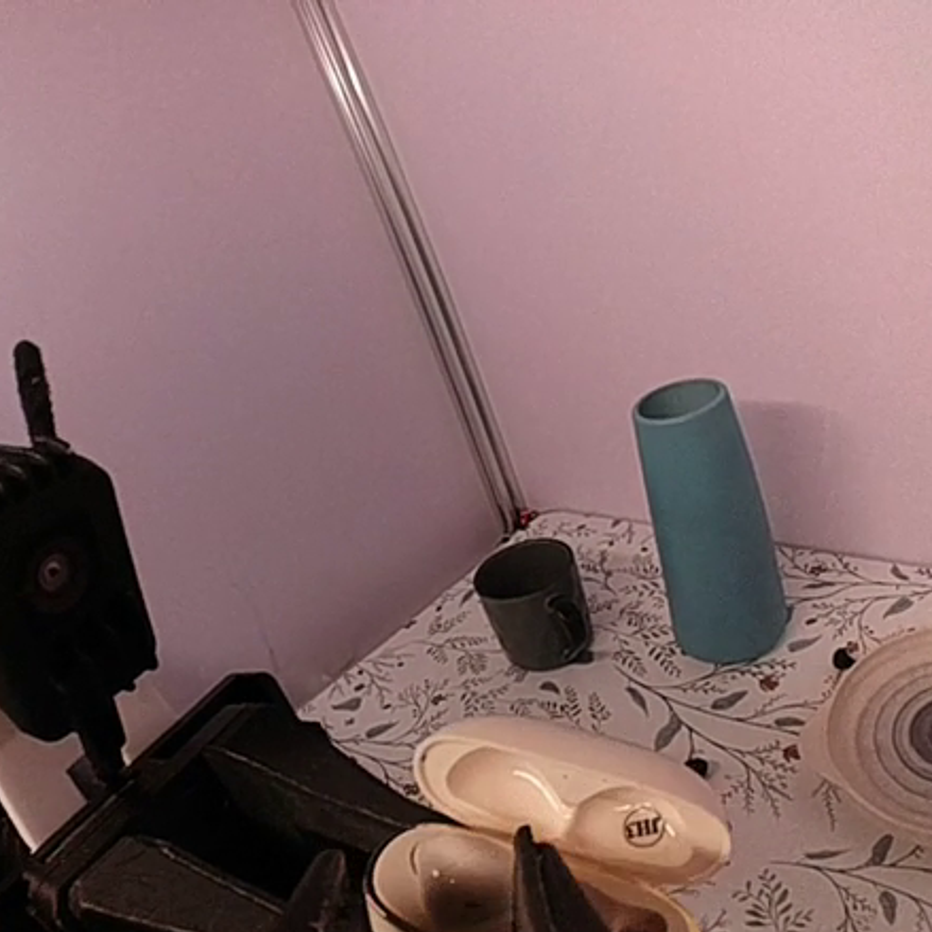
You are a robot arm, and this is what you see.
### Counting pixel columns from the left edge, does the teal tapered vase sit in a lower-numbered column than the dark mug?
no

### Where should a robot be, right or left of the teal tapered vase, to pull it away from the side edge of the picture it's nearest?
left

